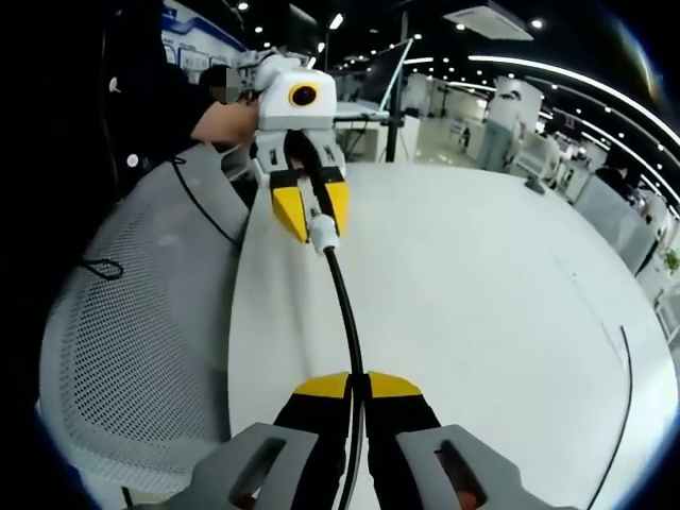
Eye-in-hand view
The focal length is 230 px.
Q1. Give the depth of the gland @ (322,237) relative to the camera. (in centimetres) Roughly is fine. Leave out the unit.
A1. 16

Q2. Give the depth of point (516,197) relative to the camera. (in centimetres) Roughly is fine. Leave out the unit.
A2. 54

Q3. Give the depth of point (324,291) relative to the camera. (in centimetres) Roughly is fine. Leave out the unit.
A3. 26

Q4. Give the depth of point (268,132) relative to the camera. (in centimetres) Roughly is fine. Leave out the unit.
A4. 19

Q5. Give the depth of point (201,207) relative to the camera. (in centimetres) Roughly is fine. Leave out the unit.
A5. 27

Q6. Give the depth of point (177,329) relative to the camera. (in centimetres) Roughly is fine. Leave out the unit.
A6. 17

